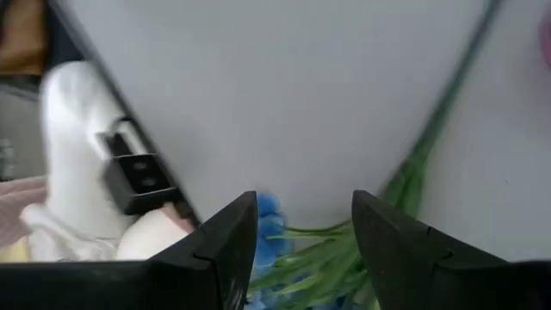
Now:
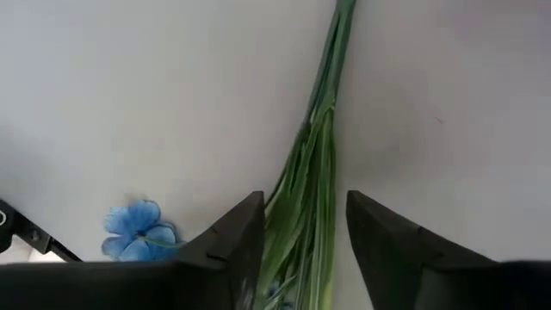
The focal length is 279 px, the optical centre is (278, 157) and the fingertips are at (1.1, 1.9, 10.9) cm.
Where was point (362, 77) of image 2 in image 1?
[453, 141]
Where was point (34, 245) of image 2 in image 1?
[179, 212]
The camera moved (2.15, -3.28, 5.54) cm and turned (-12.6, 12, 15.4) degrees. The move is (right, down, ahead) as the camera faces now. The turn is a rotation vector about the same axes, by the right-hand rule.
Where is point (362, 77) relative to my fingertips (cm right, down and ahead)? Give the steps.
In image 1: (453, 141)
Lens distortion: small
Without the rotation = (453, 141) rotated by (12.6, -12, -15.4) degrees = (370, 46)
Disparity in y = 46 − 77 = -31 px
Pixels from centre = 46 − 157 = -111 px
Depth = (focal length × move down − pixels from centre × move ahead) / disparity = (279 × (-3.28) − (-111) × 5.54) / (-31) = (-915.12 − (-614.94)) / (-31) = -300.18 / (-31) = 9.7 cm
Right of the camera = (x − centre x) × depth / focal length = (362 − 278) × 9.7 / 279 = 2.9 cm
Down from the camera = (y − centre y) × depth / focal length = (77 − 157) × 9.7 / 279 = -2.8 cm
From the fingertips = (right, down, depth) − fingertips = (2.9, -2.8, 9.7) − (1.1, 1.9, 10.9) = (1.8, -4.7, -1.2) cm
If I closed now, would that point be between the fingertips? no
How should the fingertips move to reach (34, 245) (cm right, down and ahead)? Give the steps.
In image 1: (179, 212)
Lens distortion: small
Without the rotation = (179, 212) rotated by (12.6, -12, -15.4) degrees = (124, 187)
Disparity in x = 124 − 34 = 90 px
Pixels from centre = 124 − 278 = -154 px
Depth = (focal length × move right − pixels from centre × move ahead) / disparity = (279 × 2.15 − (-154) × 5.54) / 90 = (599.85 − (-853.16)) / 90 = 1453.01 / 90 = 16.1 cm
Right of the camera ≈ -14.3 cm
Down from the camera ≈ 5.2 cm
From the fingertips = (right, down, depth) − fingertips = (-14.3, 5.2, 16.1) − (1.1, 1.9, 10.9) = (-15.4, 3.3, 5.2) cm
If I closed now, would that point be between the fingertips? no
